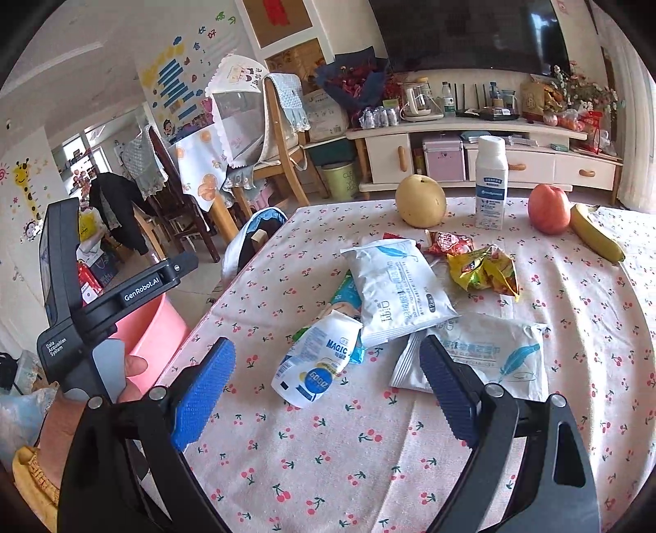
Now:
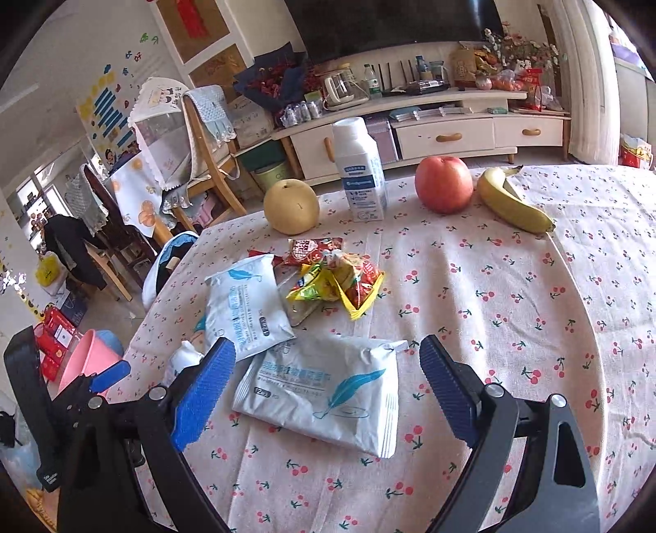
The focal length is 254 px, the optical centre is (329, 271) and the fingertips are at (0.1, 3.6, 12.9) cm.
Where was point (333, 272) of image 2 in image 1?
[493, 263]
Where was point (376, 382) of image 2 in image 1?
[538, 353]
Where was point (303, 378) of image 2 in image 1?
[472, 351]
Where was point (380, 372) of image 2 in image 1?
[539, 345]
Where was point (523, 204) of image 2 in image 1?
[606, 237]
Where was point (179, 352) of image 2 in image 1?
[330, 320]
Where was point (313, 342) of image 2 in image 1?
[477, 320]
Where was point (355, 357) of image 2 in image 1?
[520, 333]
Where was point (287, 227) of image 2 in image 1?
[418, 219]
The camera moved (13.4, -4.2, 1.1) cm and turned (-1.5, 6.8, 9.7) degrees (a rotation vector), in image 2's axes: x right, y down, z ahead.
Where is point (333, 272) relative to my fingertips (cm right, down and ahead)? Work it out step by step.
Match in image 1: (493, 263)
Lens distortion: too large to triangulate
Estimated depth ≈ 22.6 cm
Right of the camera = (x - centre x) · depth / focal length = (333 - 329) · 22.6 / 254 = 0.4 cm
Down from the camera = (y - centre y) · depth / focal length = (272 - 271) · 22.6 / 254 = 0.1 cm
Offset = (right, down, depth) - fingertips = (0.4, 0.1, 22.6) - (0.1, 3.6, 12.9) = (0.3, -3.5, 9.7) cm
If I closed now, would that point be between the fingertips? no
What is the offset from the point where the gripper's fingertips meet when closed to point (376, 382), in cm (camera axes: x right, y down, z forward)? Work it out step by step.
Match in image 1: (538, 353)
Lens distortion: too large to triangulate
Estimated depth ≈ 16.2 cm
Right of the camera ≈ 3.2 cm
Down from the camera ≈ 7.7 cm
Offset = (right, down, depth) - fingertips = (3.2, 7.7, 16.2) - (0.1, 3.6, 12.9) = (3.1, 4.1, 3.3) cm
If I closed now, would that point be between the fingertips? no
